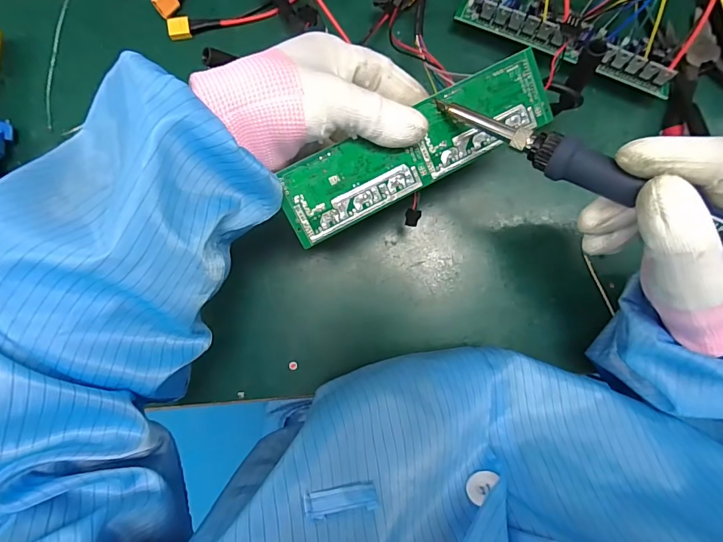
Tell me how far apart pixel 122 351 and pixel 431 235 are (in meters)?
0.229

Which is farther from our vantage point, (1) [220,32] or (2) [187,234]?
(1) [220,32]

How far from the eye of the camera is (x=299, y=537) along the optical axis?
0.537ft

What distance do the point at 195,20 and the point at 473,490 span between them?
0.402m

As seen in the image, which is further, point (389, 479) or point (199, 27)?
point (199, 27)

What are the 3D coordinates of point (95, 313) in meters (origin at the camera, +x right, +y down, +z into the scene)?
(-0.124, 0.020, 0.195)

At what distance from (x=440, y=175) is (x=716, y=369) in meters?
0.178

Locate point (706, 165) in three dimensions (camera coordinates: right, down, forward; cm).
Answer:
(14.8, -4.5, 17.9)

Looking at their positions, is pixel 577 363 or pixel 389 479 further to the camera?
pixel 577 363

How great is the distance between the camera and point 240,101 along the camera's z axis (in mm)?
197

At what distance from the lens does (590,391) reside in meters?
0.270

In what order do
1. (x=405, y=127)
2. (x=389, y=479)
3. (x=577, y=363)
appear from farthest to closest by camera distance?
1. (x=577, y=363)
2. (x=405, y=127)
3. (x=389, y=479)

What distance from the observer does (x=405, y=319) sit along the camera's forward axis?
1.102 feet

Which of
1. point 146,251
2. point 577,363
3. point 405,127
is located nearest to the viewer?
point 146,251

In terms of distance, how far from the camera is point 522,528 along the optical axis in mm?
203

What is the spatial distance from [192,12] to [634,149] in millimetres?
350

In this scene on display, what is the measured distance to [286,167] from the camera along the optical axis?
0.762ft

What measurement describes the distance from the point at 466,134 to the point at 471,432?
17.7cm

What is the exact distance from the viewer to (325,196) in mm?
239

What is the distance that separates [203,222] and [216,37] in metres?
0.241

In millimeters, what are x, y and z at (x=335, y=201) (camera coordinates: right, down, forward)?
(-15, -40, 242)

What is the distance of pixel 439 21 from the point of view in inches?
13.55

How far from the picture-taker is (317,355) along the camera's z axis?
1.106 ft
